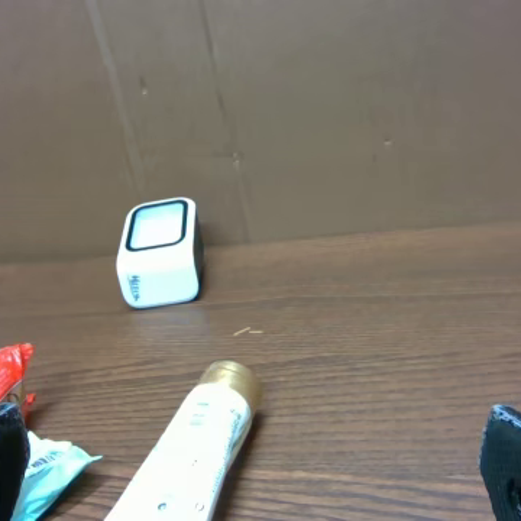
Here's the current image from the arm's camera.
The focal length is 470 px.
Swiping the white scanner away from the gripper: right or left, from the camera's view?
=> left
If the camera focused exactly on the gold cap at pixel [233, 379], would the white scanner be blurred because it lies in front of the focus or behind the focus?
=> behind the focus
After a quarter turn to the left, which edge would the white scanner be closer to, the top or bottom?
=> bottom
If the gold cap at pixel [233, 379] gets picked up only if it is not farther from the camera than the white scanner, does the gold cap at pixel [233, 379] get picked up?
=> yes
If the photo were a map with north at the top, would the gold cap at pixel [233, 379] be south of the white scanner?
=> yes
